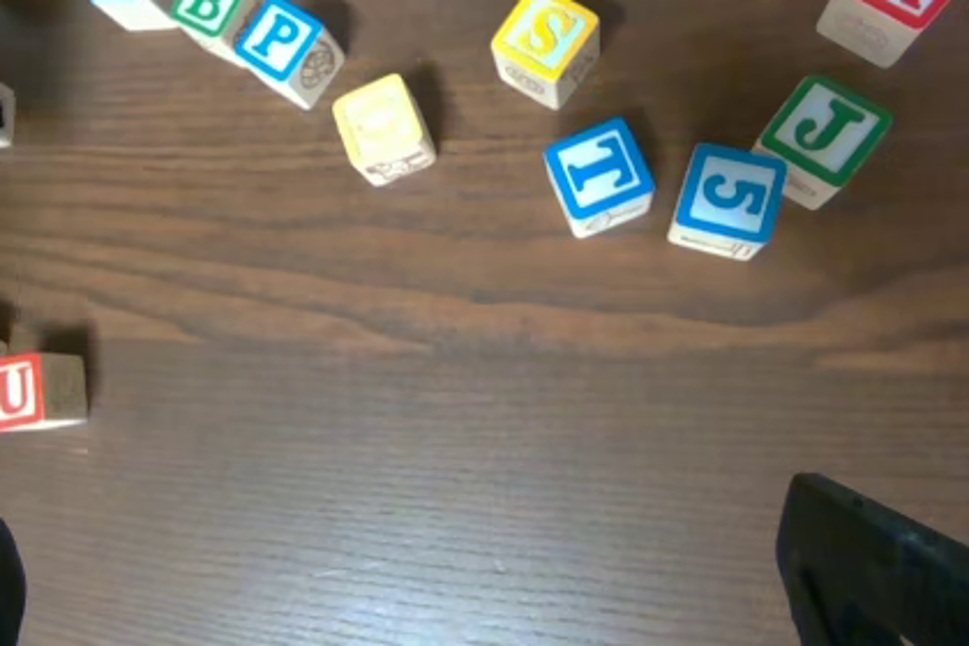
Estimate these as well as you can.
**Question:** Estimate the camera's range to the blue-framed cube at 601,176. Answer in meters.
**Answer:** ~0.26 m

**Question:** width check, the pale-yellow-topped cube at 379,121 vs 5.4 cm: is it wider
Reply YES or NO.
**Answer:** NO

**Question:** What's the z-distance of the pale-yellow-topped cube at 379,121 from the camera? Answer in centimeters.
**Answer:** ~29 cm

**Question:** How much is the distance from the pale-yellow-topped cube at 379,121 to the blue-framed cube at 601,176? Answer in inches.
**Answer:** ~3 in

